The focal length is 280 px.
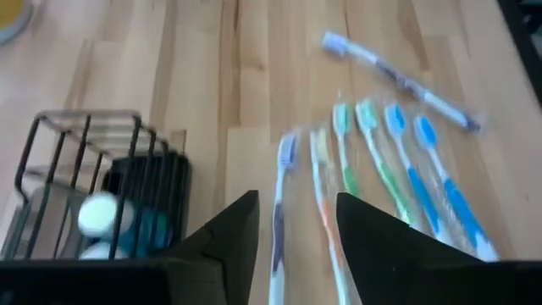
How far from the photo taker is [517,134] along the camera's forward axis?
0.265 meters

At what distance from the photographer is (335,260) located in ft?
0.769

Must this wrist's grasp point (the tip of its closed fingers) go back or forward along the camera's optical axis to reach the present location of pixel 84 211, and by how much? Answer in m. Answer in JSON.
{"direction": "forward", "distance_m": 0.049}

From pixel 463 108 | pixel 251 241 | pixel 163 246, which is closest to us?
pixel 251 241

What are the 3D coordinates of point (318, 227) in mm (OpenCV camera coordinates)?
(41, 65, 246)

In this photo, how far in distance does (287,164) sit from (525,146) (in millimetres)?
229

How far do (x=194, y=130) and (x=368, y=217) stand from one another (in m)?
0.237

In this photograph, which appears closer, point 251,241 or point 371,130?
point 251,241

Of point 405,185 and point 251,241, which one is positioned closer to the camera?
point 251,241

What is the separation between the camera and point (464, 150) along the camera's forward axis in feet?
0.861

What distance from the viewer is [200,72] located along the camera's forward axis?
0.311 meters

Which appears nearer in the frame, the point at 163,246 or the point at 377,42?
the point at 163,246

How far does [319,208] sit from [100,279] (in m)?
0.227

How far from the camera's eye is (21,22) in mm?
344

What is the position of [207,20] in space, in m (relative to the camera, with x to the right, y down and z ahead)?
(-0.081, -0.166, 0.336)

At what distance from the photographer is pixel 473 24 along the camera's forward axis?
312mm

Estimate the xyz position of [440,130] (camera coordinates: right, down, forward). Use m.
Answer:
(0.166, -0.025, 0.270)

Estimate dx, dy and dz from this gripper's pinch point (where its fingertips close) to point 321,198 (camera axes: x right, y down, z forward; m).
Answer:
(0.034, 0.021, 0.143)

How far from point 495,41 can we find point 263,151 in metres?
0.287

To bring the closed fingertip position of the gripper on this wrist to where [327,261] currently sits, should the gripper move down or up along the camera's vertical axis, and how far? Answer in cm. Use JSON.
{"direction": "down", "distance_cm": 7.2}

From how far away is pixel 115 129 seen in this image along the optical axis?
29.3cm

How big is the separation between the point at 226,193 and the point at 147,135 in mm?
108

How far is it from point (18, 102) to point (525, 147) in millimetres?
539

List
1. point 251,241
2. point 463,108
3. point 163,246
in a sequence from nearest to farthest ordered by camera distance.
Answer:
point 251,241
point 163,246
point 463,108

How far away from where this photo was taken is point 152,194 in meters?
0.237

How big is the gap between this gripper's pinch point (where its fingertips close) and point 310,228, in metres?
0.146

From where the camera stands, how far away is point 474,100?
28.0 centimetres
